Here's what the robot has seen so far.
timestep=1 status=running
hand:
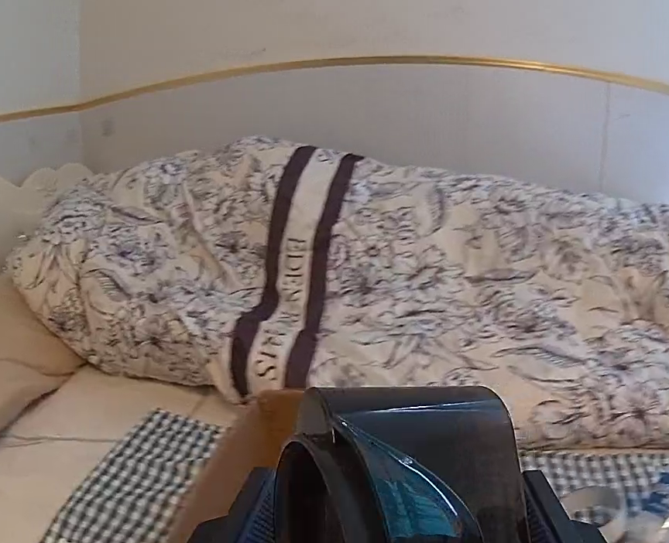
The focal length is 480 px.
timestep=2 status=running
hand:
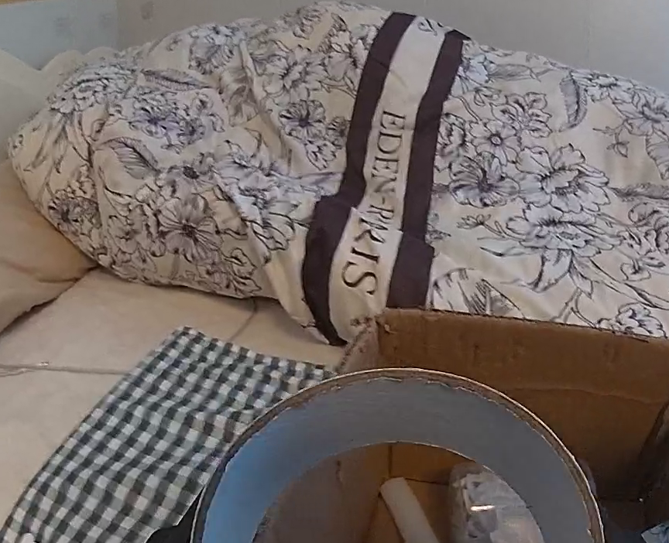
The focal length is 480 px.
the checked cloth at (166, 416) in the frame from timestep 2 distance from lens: 38 cm.
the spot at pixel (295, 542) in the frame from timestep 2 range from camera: 16 cm.
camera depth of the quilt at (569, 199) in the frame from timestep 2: 56 cm.
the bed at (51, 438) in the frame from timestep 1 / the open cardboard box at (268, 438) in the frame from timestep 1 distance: 42 cm.
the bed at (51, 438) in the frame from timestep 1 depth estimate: 64 cm.
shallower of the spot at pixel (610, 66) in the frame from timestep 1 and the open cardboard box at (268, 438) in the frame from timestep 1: The open cardboard box at (268, 438) in the frame from timestep 1.
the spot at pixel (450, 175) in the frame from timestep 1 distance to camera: 96 cm.
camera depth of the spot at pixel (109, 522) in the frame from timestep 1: 46 cm.
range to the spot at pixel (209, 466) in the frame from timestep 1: 38 cm.
